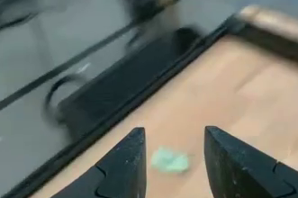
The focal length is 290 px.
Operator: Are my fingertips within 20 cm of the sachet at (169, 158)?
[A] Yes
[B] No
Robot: [B]
